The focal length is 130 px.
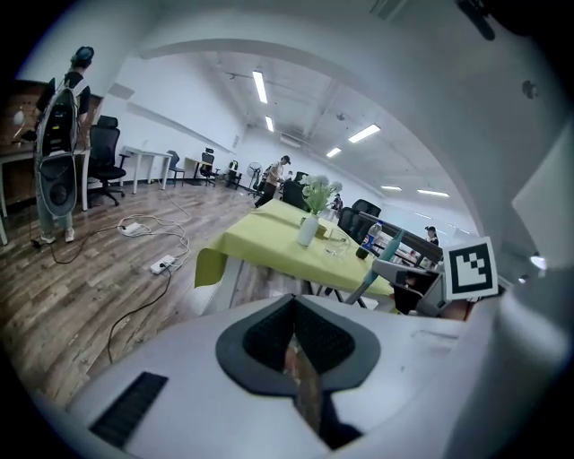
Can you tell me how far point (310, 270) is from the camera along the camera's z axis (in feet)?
1.313

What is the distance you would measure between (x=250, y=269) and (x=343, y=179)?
5.868 metres

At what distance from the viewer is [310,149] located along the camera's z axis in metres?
5.486

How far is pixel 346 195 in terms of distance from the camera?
588.4 cm

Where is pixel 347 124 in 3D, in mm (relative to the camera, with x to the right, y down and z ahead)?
(1815, -3192, 3369)

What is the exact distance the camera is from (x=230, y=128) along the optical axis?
4233 millimetres

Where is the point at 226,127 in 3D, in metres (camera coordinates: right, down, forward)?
(-2.221, -3.594, 3.955)

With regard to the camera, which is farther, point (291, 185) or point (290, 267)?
point (291, 185)

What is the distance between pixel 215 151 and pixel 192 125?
67.31 inches

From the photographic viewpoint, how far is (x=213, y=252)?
1.198ft

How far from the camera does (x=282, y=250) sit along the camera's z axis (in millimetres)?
414

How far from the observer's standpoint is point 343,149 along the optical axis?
16.213 ft

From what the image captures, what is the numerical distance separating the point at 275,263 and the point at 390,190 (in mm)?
7345

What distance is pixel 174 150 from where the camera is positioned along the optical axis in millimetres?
2477

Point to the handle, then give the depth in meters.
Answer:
(366,283), 0.228 meters

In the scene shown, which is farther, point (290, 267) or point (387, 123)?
point (387, 123)

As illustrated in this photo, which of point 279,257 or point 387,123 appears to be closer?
point 279,257

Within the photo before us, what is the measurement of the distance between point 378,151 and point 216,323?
5.654m
